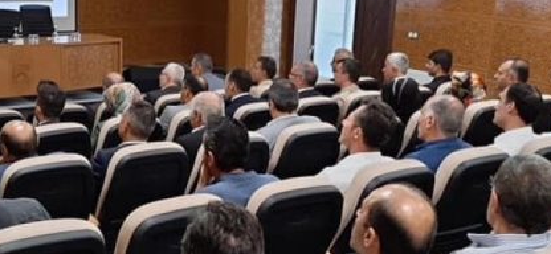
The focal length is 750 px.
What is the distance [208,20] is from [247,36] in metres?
1.36

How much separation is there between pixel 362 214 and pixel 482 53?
251 inches

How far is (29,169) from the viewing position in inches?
107

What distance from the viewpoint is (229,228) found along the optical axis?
161 centimetres

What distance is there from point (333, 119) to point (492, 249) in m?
2.82

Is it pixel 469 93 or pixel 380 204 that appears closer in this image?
pixel 380 204

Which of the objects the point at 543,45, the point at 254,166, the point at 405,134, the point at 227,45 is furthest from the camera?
the point at 227,45

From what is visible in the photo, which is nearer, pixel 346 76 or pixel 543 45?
pixel 346 76

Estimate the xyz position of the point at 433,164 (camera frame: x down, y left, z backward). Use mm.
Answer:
(170, -709, -3533)

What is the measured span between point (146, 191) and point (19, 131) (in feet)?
1.98

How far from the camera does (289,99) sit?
166 inches

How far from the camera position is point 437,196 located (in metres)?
2.99

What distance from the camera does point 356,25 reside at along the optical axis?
9455 millimetres

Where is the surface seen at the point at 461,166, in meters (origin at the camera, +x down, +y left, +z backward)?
(0.15, -0.70, -2.96)

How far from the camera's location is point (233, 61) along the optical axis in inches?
391

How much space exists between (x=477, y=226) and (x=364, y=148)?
22.0 inches

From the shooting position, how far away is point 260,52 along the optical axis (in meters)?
9.80

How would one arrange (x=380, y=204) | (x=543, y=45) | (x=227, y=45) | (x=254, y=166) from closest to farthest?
(x=380, y=204), (x=254, y=166), (x=543, y=45), (x=227, y=45)

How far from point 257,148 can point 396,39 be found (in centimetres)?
549

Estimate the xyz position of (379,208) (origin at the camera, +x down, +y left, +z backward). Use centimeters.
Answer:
(20, -25, -187)

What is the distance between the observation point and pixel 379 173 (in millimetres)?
2844

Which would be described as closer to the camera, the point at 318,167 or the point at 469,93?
the point at 318,167

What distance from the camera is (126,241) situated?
2195 mm
